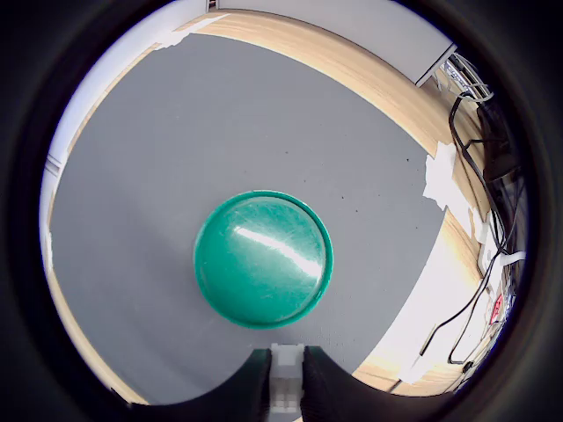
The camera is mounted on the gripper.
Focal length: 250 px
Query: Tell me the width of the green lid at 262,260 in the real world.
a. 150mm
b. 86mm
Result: b
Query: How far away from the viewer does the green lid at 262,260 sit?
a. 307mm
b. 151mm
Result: b
